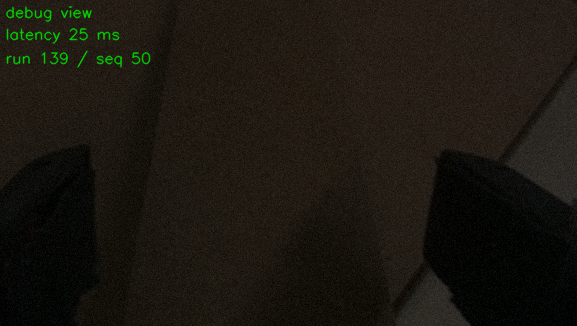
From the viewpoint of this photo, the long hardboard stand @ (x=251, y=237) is 0.097 meters away.
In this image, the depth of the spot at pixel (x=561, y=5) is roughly 0.198 meters.
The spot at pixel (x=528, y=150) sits 0.169 meters from the camera.
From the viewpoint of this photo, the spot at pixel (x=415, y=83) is 0.171 meters away.
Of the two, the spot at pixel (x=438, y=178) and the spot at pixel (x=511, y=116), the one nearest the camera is the spot at pixel (x=438, y=178).
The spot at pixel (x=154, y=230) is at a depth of 0.094 meters.
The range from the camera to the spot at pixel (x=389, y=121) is 0.163 meters.
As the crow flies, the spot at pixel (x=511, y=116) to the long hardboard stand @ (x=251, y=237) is 0.113 meters.
